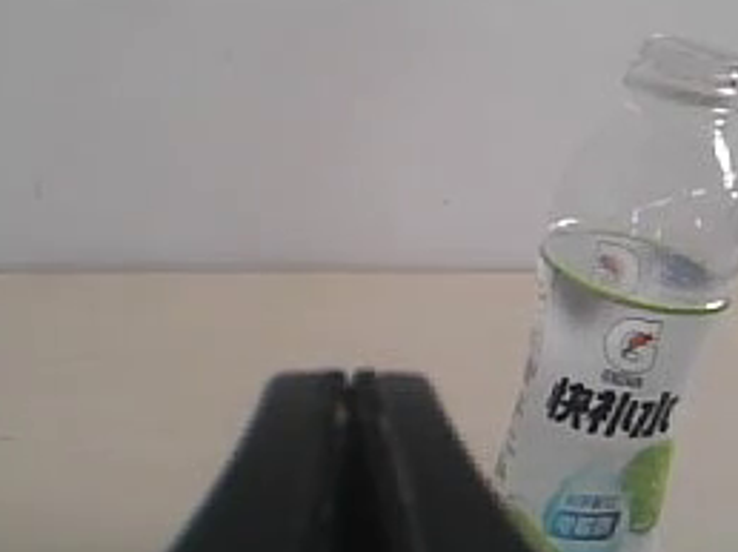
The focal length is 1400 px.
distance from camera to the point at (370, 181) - 794 millimetres
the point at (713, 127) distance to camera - 478 millimetres
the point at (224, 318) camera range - 729 millimetres
